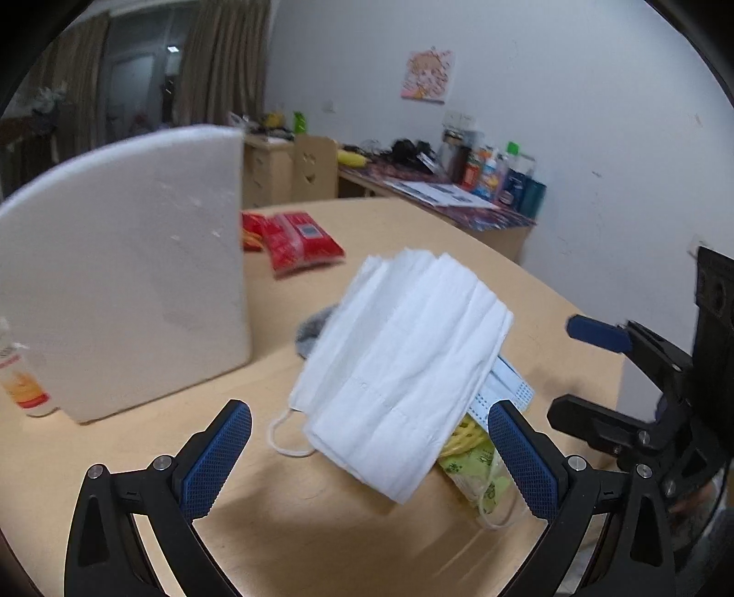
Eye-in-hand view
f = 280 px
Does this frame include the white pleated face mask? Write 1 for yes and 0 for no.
1
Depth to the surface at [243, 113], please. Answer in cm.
240.6 centimeters.
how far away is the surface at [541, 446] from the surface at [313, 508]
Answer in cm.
12.3 centimeters.
